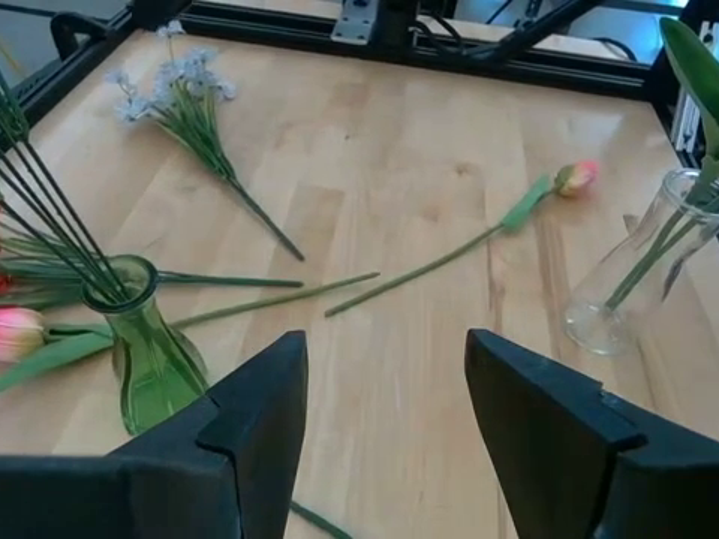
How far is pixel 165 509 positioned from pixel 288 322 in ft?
1.106

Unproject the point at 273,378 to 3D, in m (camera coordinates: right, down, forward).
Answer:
(-0.014, 0.018, 0.079)

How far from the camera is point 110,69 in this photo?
0.599 meters

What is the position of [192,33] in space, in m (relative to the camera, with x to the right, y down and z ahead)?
(-0.237, -0.335, 0.678)

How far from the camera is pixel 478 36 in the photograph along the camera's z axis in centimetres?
72.6

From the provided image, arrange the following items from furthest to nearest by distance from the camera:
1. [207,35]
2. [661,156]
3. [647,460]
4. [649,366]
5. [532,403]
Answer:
1. [207,35]
2. [661,156]
3. [649,366]
4. [532,403]
5. [647,460]

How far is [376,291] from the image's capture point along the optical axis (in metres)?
0.407

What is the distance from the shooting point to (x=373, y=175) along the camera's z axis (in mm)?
512

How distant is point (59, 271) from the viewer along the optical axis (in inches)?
14.45

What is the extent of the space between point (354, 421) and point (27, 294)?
266mm

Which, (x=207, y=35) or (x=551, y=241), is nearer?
(x=551, y=241)

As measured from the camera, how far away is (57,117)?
0.524 m

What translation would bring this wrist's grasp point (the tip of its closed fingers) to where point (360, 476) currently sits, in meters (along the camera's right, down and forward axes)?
(-0.005, 0.111, 0.195)

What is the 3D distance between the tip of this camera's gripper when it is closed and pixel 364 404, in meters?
0.239

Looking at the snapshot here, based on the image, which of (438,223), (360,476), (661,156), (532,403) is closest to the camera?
(532,403)

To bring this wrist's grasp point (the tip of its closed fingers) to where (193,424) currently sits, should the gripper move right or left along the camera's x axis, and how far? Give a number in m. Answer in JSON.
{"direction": "left", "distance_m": 0.028}

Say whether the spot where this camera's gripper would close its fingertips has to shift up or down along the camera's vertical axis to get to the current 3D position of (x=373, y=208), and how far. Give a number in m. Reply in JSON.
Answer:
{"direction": "up", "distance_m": 0.079}

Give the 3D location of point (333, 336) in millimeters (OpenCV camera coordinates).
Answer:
(-20, 51, 372)

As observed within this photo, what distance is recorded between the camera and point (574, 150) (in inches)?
23.02

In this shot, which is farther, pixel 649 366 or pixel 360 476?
pixel 649 366

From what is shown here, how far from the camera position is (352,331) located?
1.238ft

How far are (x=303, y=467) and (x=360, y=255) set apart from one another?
0.634ft

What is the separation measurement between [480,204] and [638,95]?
1.190 feet

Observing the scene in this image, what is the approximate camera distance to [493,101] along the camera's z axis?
64.3cm

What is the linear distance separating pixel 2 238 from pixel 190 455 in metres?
0.415

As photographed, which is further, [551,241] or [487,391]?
[551,241]
